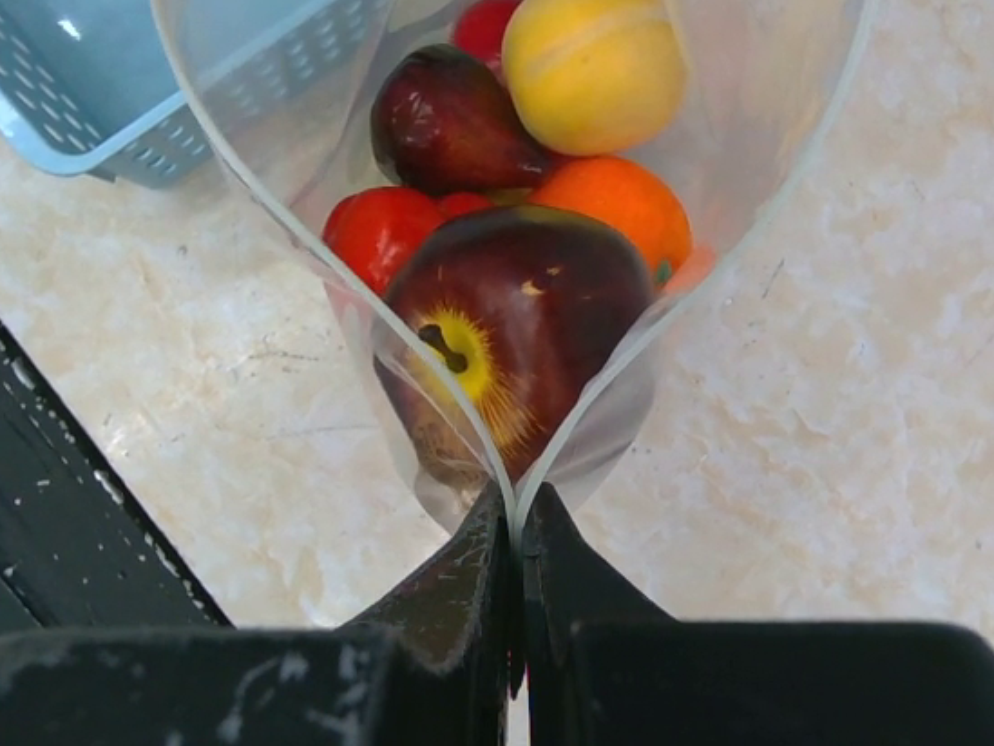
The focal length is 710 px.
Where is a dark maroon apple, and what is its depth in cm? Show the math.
Pixel: (451, 133)
Edges: (399, 66), (485, 189)
Size in pixels = sqrt((485 - 399)^2 + (189 - 66)^2) = 150 px
True size ≈ 5.1 cm
Depth = focal length * true size / size in pixels = 710 * 5.1 / 150 = 24.1 cm
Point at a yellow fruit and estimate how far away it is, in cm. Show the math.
Pixel: (591, 55)
Edges: (510, 93), (673, 32)
Size in pixels = sqrt((673 - 510)^2 + (93 - 32)^2) = 174 px
True size ≈ 5.6 cm
Depth = focal length * true size / size in pixels = 710 * 5.6 / 174 = 22.9 cm
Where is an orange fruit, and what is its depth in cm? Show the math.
Pixel: (611, 191)
Edges: (560, 166), (690, 251)
Size in pixels = sqrt((690 - 560)^2 + (251 - 166)^2) = 155 px
True size ≈ 5.7 cm
Depth = focal length * true size / size in pixels = 710 * 5.7 / 155 = 26.1 cm
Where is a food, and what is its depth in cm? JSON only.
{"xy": [379, 227], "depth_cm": 22.4}
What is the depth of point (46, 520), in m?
0.329
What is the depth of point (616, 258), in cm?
16.8
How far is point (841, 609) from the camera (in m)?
0.401
